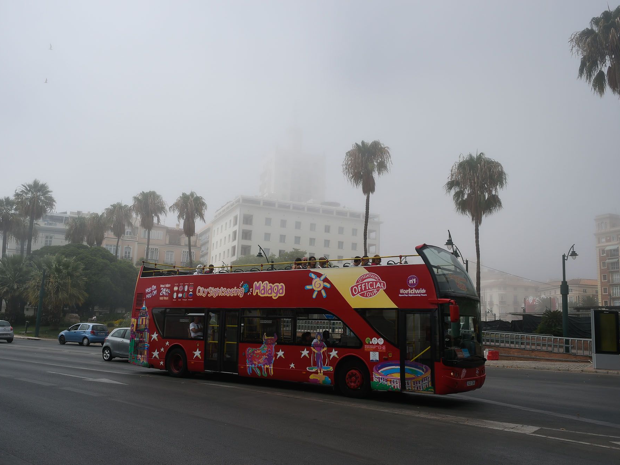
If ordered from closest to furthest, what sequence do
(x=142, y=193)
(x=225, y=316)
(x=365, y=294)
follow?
(x=365, y=294) → (x=225, y=316) → (x=142, y=193)

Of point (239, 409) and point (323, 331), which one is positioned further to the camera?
point (323, 331)

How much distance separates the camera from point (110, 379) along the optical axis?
13747 mm

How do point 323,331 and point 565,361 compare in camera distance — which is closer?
point 323,331

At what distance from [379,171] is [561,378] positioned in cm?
2137

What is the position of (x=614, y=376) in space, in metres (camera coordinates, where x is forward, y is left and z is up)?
(20.01, -13.00, -6.13)

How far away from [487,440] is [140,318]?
1261 centimetres

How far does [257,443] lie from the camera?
6.90 meters

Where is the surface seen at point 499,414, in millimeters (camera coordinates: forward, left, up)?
(9873, -4003, -3831)

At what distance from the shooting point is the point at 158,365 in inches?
618

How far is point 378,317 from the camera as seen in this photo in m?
11.3

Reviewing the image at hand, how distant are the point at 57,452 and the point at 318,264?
7.89 meters

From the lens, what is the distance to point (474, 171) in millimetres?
33852

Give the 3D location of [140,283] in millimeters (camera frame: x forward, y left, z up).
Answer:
(16902, 6147, -1845)

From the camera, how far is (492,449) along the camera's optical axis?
691cm

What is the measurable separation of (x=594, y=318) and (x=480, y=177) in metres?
14.3

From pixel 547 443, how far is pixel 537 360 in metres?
21.6

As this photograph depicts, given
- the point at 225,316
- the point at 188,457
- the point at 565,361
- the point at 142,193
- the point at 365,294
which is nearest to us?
the point at 188,457

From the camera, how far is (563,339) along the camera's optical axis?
88.7 ft

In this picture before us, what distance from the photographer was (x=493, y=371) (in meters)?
21.3

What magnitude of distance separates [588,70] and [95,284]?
5292 cm

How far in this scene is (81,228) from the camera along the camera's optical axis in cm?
6951

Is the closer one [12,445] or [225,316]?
[12,445]
